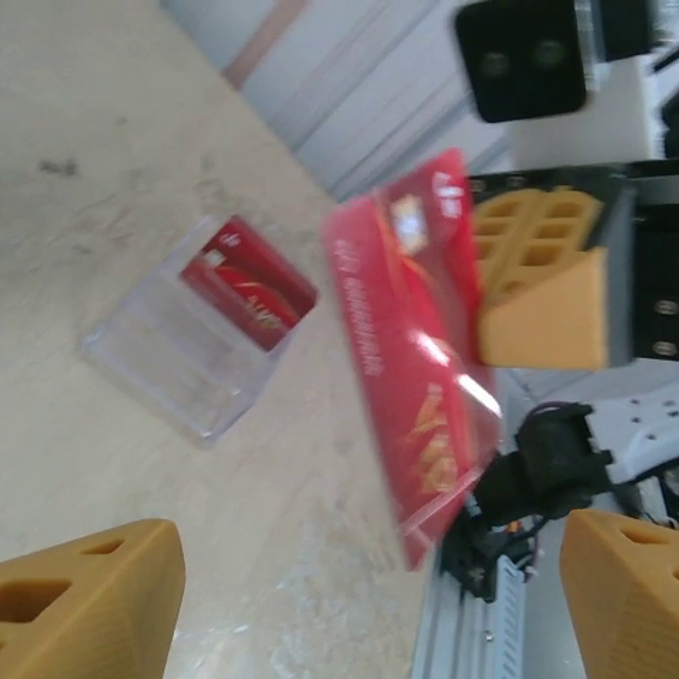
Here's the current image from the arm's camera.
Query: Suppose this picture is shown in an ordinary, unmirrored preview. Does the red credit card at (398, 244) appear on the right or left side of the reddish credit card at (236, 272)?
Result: Right
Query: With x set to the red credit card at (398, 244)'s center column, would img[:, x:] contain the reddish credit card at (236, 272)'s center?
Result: No
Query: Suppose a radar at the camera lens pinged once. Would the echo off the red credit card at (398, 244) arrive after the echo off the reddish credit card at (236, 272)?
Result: No
